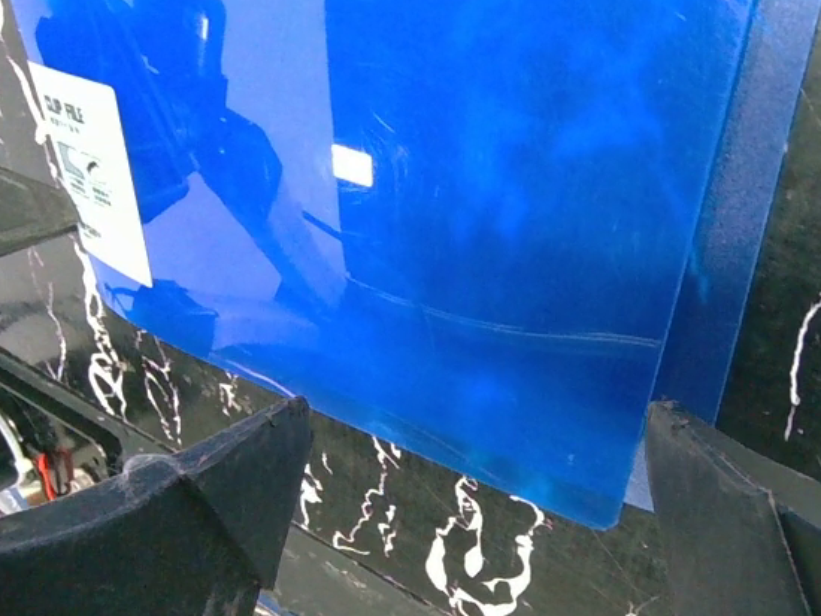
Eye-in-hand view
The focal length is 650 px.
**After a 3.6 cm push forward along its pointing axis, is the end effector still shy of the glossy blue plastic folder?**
yes

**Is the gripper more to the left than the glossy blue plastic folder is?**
no

